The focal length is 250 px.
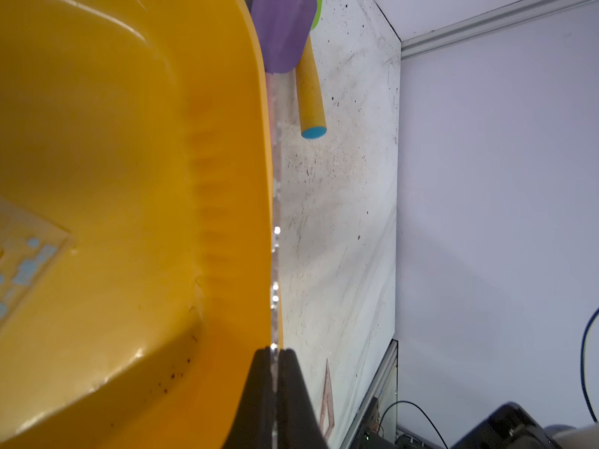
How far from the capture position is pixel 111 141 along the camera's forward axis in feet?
0.41

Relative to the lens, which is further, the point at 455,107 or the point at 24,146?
the point at 455,107

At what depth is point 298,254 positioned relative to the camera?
0.966 feet

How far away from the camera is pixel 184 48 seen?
0.444ft

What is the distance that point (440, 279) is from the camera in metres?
0.67

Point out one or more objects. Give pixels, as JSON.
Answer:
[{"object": "clear set square", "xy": [23, 264]}]

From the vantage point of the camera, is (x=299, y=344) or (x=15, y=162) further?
(x=299, y=344)

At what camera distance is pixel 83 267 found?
0.12 metres

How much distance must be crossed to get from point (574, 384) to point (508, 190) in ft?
1.32

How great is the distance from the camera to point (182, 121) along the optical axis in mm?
153

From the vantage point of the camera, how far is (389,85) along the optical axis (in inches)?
22.14

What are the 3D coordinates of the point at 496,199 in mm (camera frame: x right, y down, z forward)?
(424, -52, 585)

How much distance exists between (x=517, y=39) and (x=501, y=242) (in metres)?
0.39

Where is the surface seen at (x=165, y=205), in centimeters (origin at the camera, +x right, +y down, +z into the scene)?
(-8.6, -1.1, 15.3)

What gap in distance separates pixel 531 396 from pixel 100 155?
889 millimetres

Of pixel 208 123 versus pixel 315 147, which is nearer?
pixel 208 123

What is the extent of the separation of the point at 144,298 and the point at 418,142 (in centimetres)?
66.8

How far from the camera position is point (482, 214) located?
1.974ft
